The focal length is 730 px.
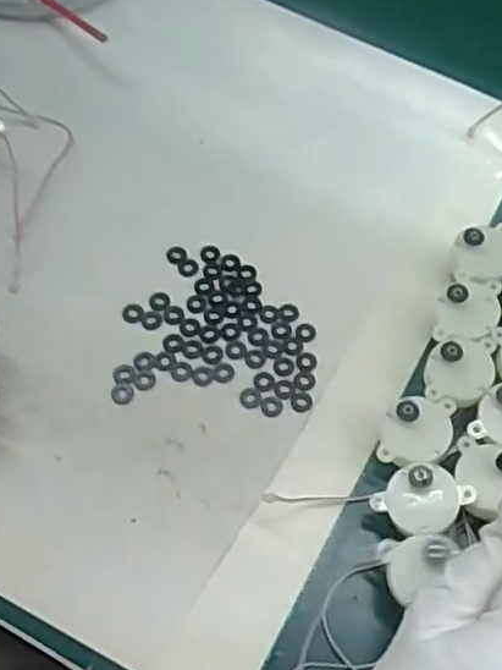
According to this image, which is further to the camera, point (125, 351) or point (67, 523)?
point (125, 351)

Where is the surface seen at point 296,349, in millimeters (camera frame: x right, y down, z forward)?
(24, 8, 371)

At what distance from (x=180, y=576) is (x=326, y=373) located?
4.70 inches

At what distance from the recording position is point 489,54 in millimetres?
631

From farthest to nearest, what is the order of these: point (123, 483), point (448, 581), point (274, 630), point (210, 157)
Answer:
point (210, 157), point (123, 483), point (274, 630), point (448, 581)

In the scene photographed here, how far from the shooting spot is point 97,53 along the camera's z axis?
445 mm

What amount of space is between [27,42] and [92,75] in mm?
46

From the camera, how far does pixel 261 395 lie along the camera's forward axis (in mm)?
360

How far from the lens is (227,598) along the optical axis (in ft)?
1.036

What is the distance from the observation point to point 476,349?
0.344m

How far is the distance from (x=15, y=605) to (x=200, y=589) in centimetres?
7.8

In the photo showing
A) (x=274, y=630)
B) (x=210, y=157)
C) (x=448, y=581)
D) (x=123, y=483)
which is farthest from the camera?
(x=210, y=157)

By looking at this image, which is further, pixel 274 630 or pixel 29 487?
pixel 29 487

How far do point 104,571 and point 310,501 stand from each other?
96 millimetres

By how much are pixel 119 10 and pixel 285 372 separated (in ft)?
0.830

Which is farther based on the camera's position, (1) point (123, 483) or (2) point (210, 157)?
(2) point (210, 157)

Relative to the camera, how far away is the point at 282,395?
1.184 feet

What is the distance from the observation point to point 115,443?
34.8cm

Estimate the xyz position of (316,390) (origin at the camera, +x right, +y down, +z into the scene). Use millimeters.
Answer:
(33, 28, 361)

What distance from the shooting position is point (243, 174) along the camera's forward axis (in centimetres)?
42.8

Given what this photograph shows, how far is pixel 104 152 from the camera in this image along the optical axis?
0.445 m

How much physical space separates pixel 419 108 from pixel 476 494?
25.4 cm

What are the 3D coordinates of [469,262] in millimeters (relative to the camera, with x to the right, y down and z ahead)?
(113, -37, 368)
